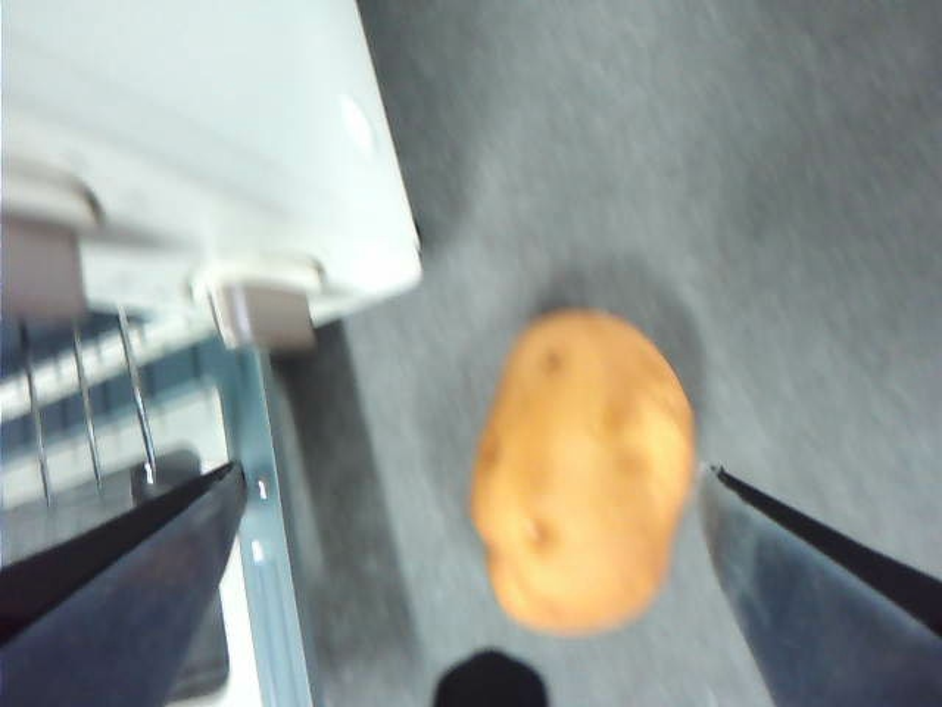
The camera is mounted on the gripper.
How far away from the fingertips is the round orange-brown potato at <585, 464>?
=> About 2.2 inches
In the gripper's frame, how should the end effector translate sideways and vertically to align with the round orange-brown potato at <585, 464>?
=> Right: 1.1 inches, then down: 0.9 inches
